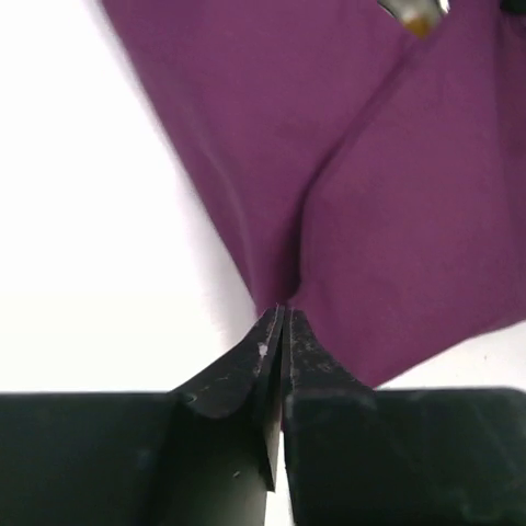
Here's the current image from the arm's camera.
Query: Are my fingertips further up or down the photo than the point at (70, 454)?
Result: Up
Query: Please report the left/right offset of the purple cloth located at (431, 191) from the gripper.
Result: Right: 87 mm
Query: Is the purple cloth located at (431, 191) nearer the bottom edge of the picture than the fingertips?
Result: No
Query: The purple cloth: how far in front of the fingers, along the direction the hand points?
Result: Around 123 mm
